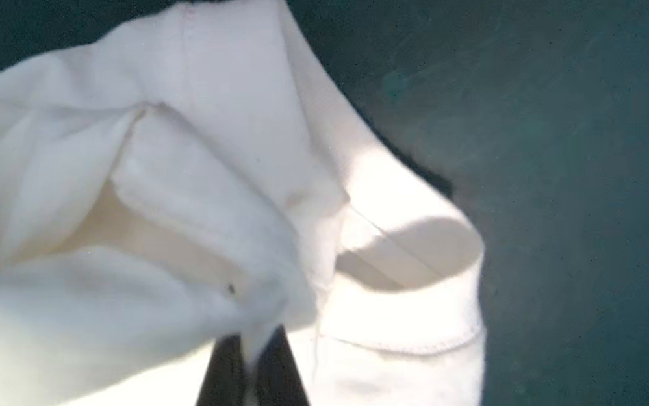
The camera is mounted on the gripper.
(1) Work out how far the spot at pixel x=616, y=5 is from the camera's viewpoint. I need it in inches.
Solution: 4.6 inches.
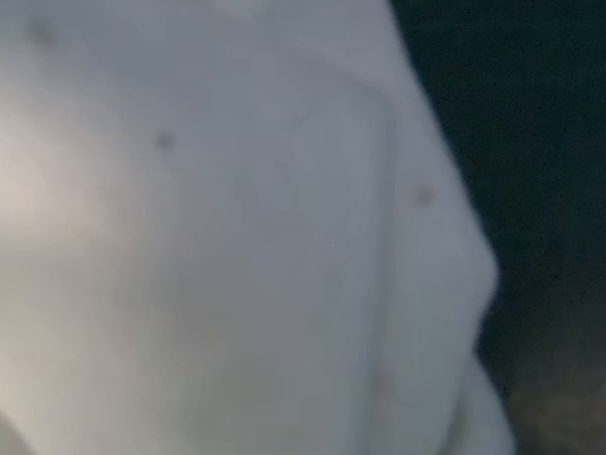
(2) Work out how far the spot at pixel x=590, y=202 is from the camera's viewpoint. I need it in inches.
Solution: 3.2 inches.
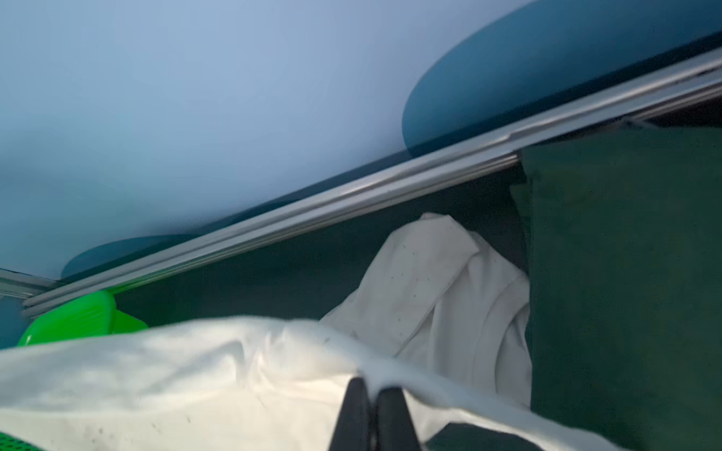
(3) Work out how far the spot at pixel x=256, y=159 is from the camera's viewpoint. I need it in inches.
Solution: 17.3 inches.
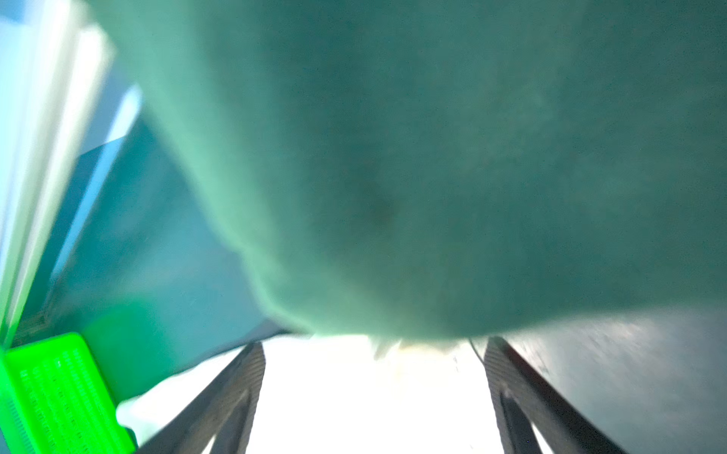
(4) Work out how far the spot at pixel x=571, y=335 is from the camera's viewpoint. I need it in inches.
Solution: 5.8 inches.
